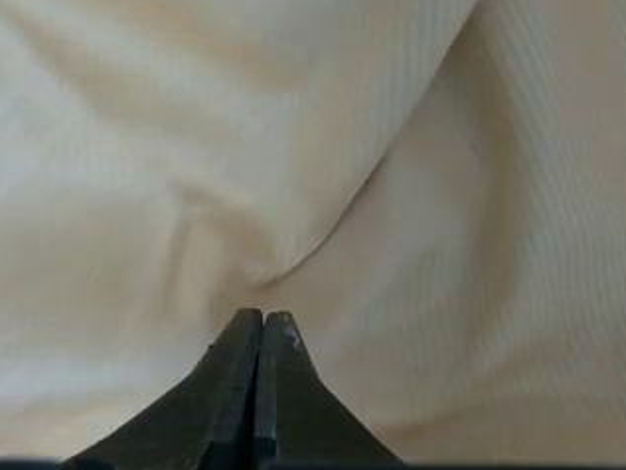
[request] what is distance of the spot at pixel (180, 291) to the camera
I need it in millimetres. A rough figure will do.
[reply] The spot at pixel (180, 291) sits about 175mm away.
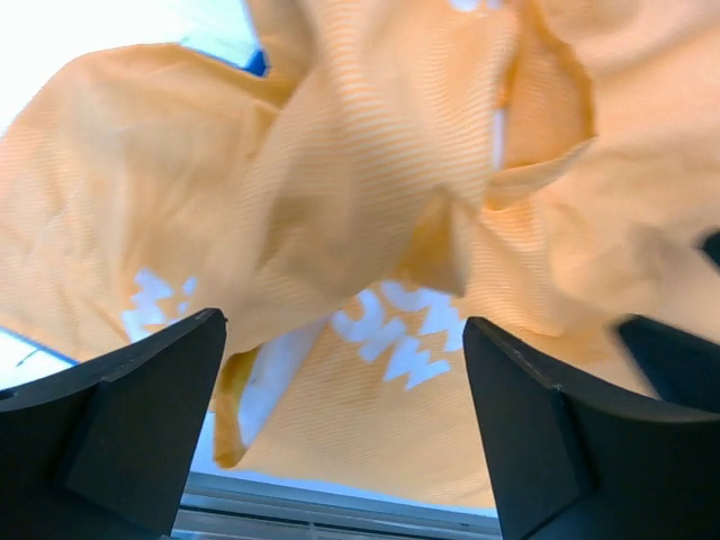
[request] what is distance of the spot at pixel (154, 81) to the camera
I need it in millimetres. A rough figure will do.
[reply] The spot at pixel (154, 81) sits about 244mm away.
